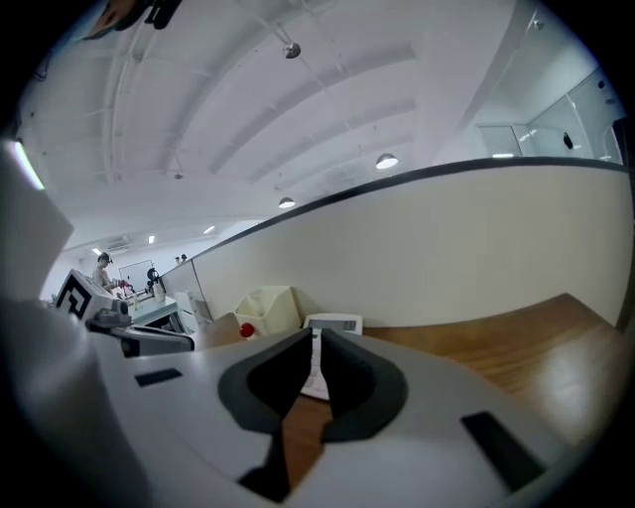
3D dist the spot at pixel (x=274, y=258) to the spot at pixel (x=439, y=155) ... 4.12 m
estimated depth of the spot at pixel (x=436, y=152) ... 2.47 m
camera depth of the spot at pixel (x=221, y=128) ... 2.16 m
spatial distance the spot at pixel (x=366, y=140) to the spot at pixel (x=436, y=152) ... 1.68 m
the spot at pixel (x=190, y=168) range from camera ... 2.52 m
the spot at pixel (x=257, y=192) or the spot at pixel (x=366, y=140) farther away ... the spot at pixel (x=257, y=192)
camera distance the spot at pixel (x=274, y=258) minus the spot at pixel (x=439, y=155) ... -2.08 m
